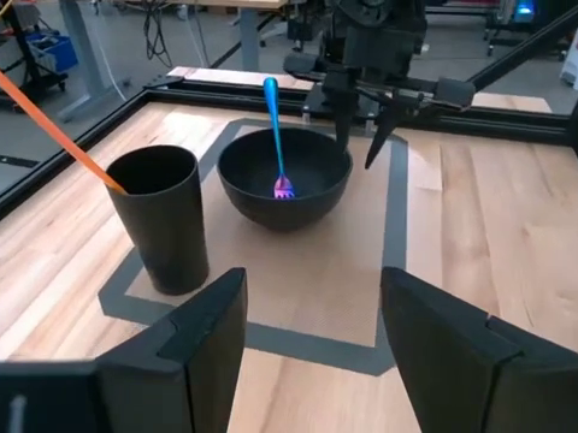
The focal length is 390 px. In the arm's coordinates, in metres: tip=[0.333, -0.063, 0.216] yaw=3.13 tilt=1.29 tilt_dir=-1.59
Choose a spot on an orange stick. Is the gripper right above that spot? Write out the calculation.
Orange stick: pixel (25, 99)
Where the gripper would land: below the picture
Error right in the picture ≈ -0.166 m
Error up in the picture ≈ 0.159 m
Picture right, in the arm's axes = (cos(yaw), sin(yaw)) = (cos(3.13), sin(3.13)) = (-1.000, 0.012)
Picture up, in the arm's axes = (-sin(yaw), cos(yaw)) = (-0.012, -1.000)
Move = error right * picture right + error up * picture up = -0.166 * (-1.000, 0.012) + 0.159 * (-0.012, -1.000) = (0.164, -0.161) m
Target = tip + move = (0.333, -0.063) + (0.164, -0.161) = (0.497, -0.224) m
Length of the move = sqrt(0.164^2 + (-0.161)^2) = 0.230 m
Lined up (within 0.02 m)? 0.230 >= 0.02, so no
